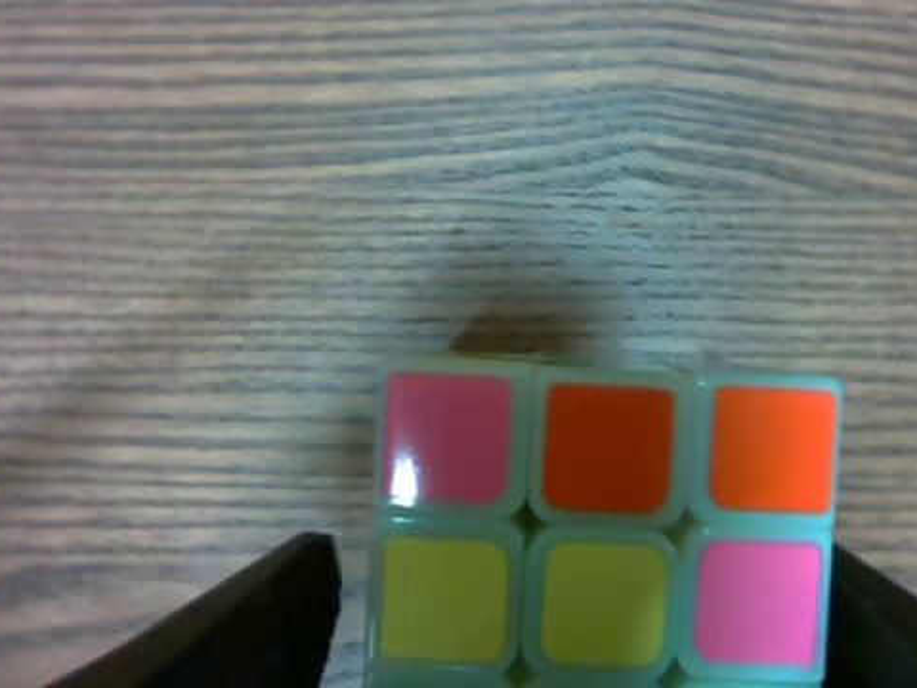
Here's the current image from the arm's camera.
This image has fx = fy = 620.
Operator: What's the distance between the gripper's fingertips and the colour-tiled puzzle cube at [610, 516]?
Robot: 2.8 centimetres
